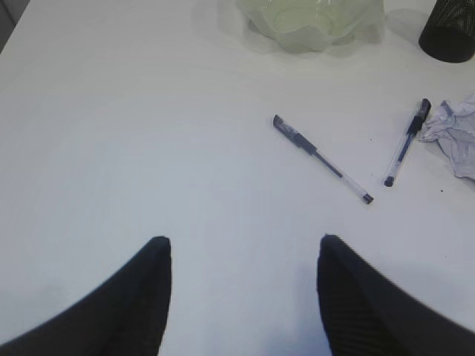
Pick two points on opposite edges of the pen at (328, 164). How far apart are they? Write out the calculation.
Real span ≈ 14.9 cm
Opposite edges: (273, 119), (372, 201)
Span in the image = √((372 − 273)² + (201 − 119)²) = 129 px
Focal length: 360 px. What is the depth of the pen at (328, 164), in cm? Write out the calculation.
Distance = focal length × real span / span in the image = 360 × 14.9 / 129 = 41.6 cm
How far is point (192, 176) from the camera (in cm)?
40.6
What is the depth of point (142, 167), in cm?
41.2
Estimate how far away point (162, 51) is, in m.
0.532
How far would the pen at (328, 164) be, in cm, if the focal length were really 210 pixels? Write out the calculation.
Distance = focal length × real span / span in the image = 210 × 14.9 / 129 = 24.3 cm
